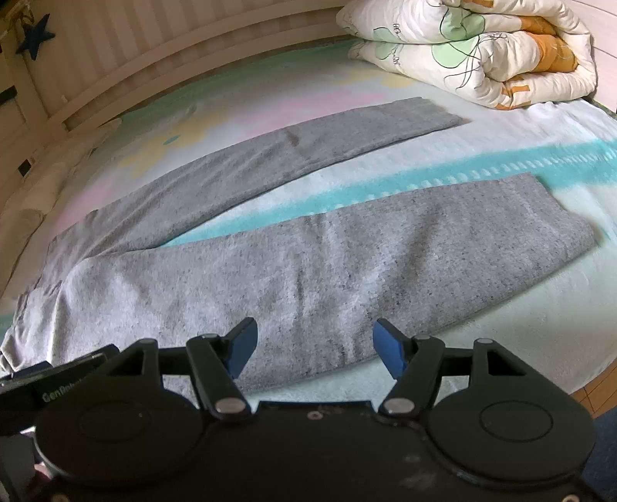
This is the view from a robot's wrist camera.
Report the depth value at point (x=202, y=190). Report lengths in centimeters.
45.6 centimeters.
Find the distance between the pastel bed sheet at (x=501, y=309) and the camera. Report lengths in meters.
0.224 meters.
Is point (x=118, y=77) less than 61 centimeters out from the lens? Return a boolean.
False
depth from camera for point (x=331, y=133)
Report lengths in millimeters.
494 millimeters.
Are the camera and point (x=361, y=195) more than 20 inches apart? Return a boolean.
False
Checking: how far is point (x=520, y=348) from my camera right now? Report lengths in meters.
0.195 meters.
